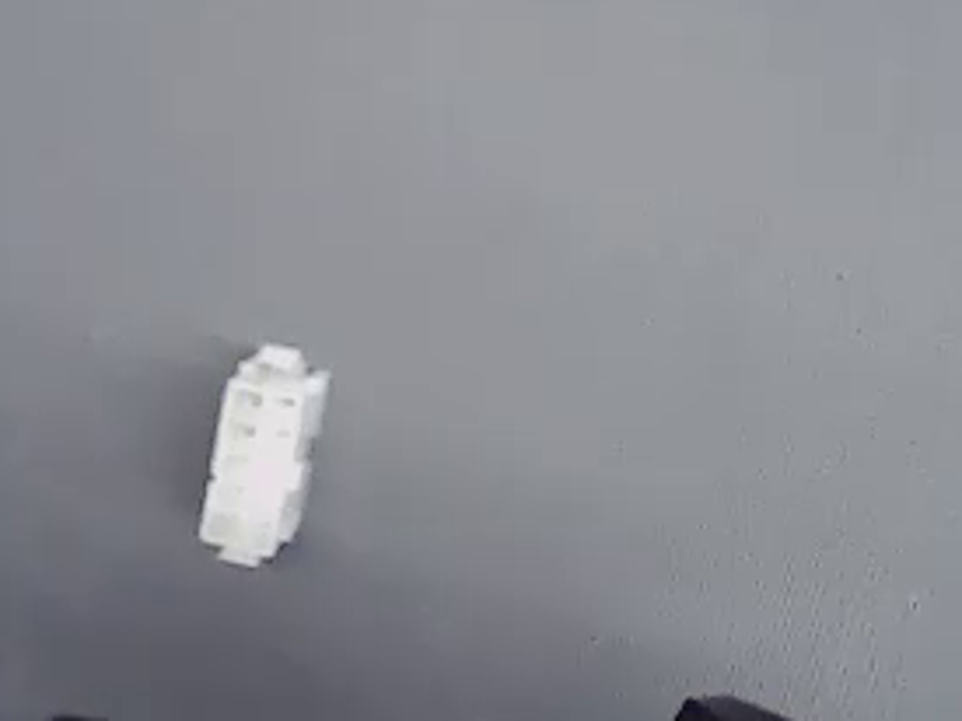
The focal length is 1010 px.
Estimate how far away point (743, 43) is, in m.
0.147
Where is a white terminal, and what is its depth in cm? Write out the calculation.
Pixel: (278, 397)
Opposite edges: (215, 445), (307, 466)
Apparent span = sqrt((307 - 215)^2 + (466 - 445)^2) = 94 px
True span: about 1.2 cm
Distance from the camera = focal length * true span / apparent span = 1010 * 1.2 / 94 = 12.9 cm
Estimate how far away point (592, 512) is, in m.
0.142
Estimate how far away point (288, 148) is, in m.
0.149
